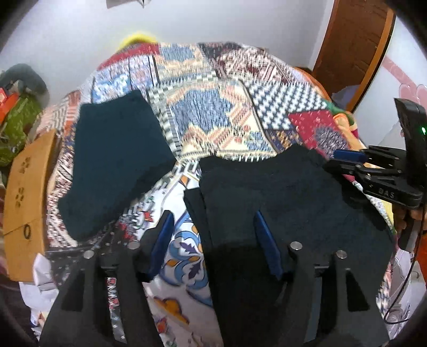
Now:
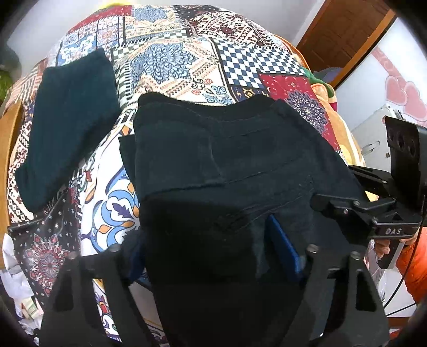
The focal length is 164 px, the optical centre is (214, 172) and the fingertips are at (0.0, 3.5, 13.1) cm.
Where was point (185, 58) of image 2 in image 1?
[224, 105]
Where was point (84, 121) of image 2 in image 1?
[134, 163]
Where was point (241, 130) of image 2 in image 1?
[285, 182]
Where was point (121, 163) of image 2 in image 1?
[185, 209]
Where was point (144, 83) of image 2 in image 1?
[194, 133]
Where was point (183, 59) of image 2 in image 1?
[222, 106]
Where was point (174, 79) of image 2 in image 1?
[218, 128]
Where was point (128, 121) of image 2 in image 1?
[186, 171]
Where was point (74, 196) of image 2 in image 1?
[128, 231]
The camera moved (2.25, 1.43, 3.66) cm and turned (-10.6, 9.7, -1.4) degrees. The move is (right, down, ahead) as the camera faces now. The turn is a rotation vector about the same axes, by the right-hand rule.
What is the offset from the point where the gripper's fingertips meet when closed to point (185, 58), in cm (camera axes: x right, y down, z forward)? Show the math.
Same point in image 1: (224, 105)
Lens distortion: too large to triangulate
Estimated depth: about 22.1 cm
Right of the camera: about -4.7 cm
Down from the camera: about -18.9 cm
From the fingertips = (right, down, depth) - fingertips = (-4.7, -18.9, 22.1) - (0.0, 3.5, 13.1) = (-4.7, -22.4, 9.0) cm
If I closed now, would that point be between the fingertips? no
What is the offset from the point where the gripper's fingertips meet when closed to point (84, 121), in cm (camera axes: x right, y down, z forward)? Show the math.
Same point in image 1: (134, 163)
Lens distortion: too large to triangulate
Estimated depth: about 15.5 cm
Right of the camera: about -16.8 cm
Down from the camera: about -6.6 cm
From the fingertips = (right, down, depth) - fingertips = (-16.8, -6.6, 15.5) - (0.0, 3.5, 13.1) = (-16.8, -10.1, 2.4) cm
If I closed now, would that point be between the fingertips? no
